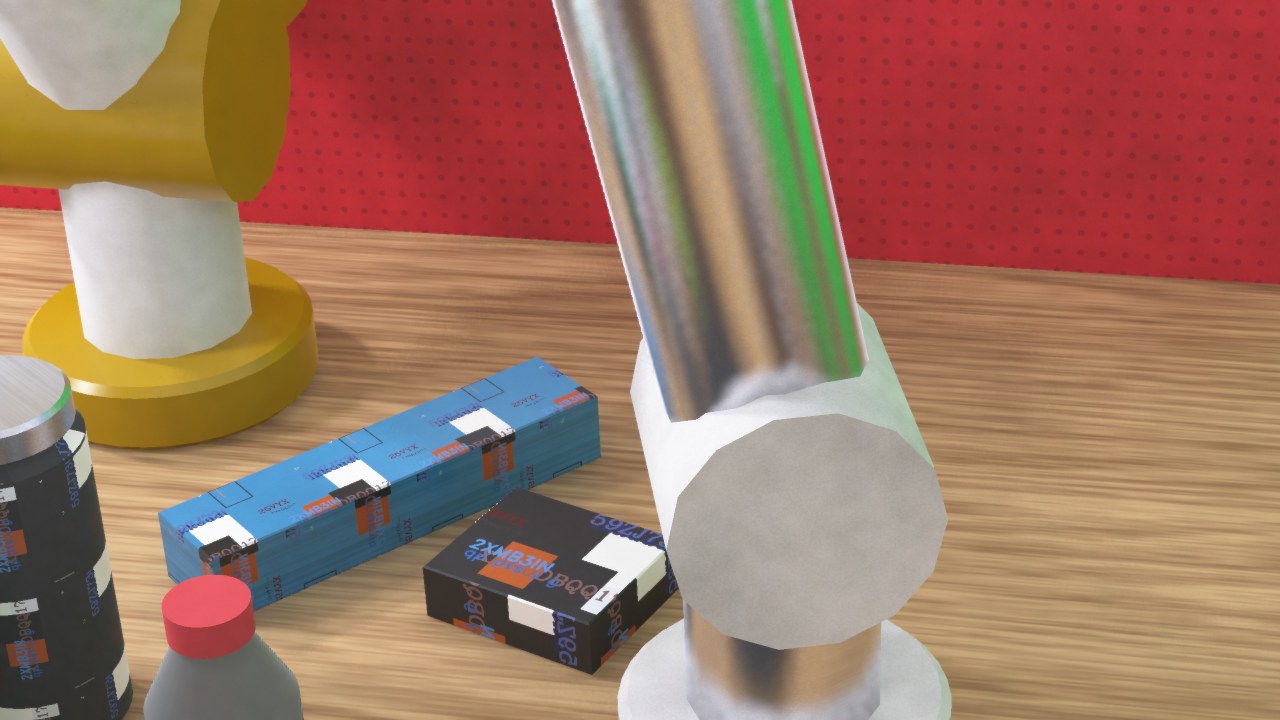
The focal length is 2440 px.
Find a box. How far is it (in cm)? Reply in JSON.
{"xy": [551, 579], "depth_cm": 101.5}
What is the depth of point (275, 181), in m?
1.349
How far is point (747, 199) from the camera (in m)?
0.786
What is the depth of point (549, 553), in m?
1.032
